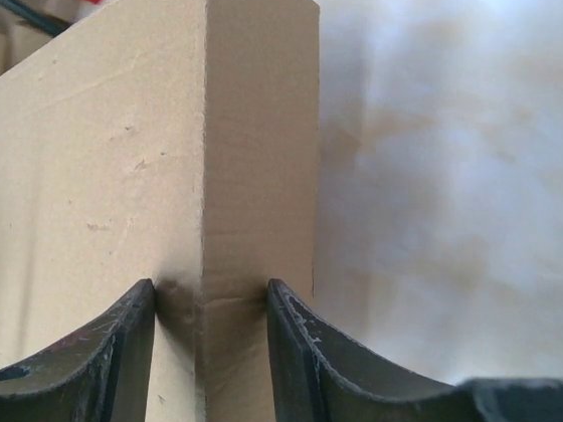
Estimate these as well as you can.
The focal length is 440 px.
the box at 130,166 depth estimate	158 millimetres
the box at 130,166 side-to-side offset	30 millimetres left
